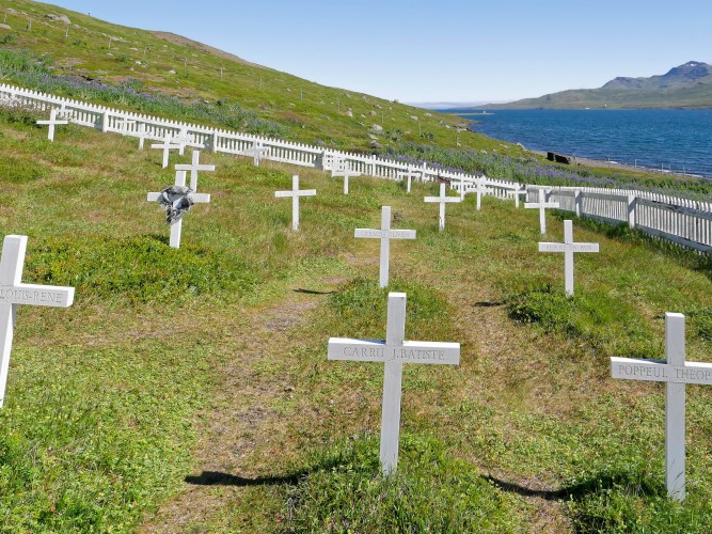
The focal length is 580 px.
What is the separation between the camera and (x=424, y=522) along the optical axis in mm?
3747

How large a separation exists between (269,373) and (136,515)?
2722 mm

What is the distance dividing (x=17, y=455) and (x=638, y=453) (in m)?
4.98

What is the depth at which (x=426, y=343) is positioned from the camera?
4.69m

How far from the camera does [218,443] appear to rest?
5.26 meters

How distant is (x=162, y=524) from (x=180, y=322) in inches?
167

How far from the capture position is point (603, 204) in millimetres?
18491

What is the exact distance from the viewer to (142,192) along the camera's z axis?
14676mm

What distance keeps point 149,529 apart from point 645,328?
694 centimetres

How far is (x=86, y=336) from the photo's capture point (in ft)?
23.8

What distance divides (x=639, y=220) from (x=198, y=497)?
15473 mm

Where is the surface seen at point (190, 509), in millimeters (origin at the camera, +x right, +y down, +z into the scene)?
(-1209, 1777, 4305)

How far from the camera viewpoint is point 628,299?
9.74 m

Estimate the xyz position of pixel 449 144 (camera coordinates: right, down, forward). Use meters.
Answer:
(9.46, -12.30, 58.48)

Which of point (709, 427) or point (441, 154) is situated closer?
point (709, 427)

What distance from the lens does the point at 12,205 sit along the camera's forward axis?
40.6 ft

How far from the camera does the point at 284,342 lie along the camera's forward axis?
7736mm

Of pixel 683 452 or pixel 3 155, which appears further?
pixel 3 155

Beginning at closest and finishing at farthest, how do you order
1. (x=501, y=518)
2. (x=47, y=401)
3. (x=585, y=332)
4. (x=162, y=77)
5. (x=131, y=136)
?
(x=501, y=518), (x=47, y=401), (x=585, y=332), (x=131, y=136), (x=162, y=77)

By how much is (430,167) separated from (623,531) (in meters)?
26.6

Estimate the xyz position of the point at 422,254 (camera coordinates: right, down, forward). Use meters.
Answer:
(1.48, -0.27, 12.99)

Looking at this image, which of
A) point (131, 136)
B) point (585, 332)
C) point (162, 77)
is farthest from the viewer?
point (162, 77)

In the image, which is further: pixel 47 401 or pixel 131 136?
pixel 131 136
